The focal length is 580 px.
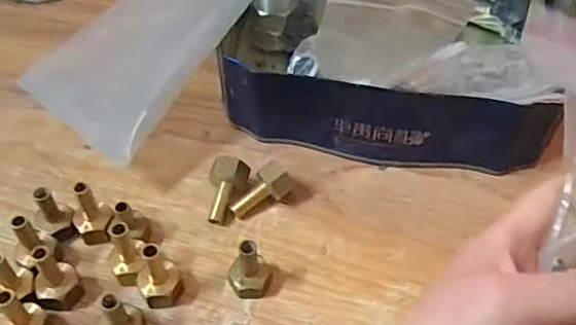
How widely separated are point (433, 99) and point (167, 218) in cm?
18.6

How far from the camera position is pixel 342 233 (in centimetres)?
36.0

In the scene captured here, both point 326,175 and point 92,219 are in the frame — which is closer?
point 92,219

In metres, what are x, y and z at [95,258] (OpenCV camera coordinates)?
(-0.118, 0.059, 0.352)

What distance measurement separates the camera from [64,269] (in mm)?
322

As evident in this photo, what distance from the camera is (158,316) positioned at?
1.061ft

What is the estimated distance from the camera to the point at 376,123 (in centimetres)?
37.9

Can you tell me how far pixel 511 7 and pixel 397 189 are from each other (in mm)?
201

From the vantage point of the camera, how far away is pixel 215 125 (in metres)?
0.427

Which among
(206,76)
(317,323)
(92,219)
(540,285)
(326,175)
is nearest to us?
(540,285)

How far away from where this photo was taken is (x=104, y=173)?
395mm

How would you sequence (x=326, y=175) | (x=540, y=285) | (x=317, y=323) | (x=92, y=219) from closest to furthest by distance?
(x=540, y=285) < (x=317, y=323) < (x=92, y=219) < (x=326, y=175)

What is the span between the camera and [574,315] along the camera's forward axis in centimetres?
20.3

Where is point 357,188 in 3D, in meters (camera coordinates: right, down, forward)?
(0.046, 0.017, 0.383)

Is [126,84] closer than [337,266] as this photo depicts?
No

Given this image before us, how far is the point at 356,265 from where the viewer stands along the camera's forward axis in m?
0.346

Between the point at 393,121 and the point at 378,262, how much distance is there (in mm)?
93

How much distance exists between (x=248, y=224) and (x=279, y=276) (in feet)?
0.143

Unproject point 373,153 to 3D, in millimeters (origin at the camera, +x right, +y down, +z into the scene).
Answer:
(59, -6, 394)

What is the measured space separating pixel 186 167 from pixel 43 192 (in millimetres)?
95

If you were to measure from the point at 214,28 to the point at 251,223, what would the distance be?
0.136m

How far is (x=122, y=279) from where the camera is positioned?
1.099 feet

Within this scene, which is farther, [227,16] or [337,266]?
[227,16]
